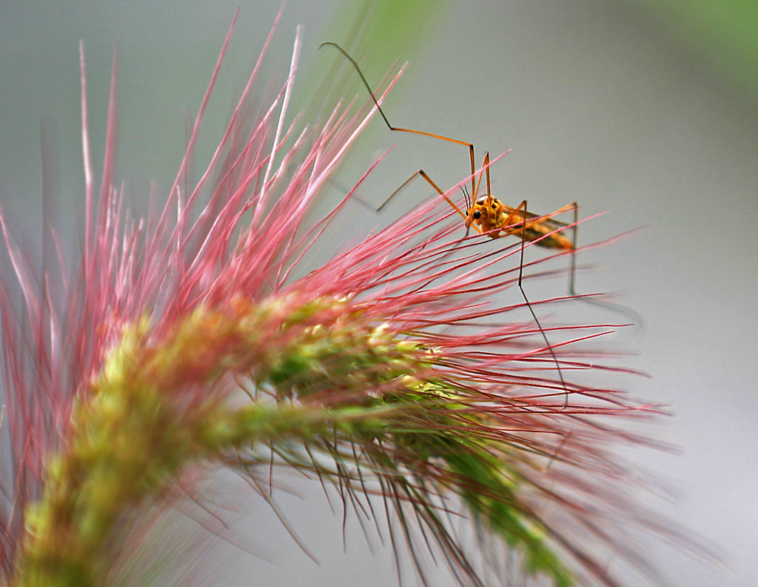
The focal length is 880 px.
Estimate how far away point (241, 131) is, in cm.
6.7
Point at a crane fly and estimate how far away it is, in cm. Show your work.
Position in the image: (495, 212)
Edge pixels: (328, 41), (568, 400)
Span in pixels = √((568 - 328)² + (400 - 41)²) = 432 px
Actual span ≈ 4.4 cm
Distance = focal length · actual span / span in pixels = 880 · 4.4 / 432 = 9.0 cm
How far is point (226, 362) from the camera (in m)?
0.06
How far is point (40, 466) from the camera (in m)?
0.06
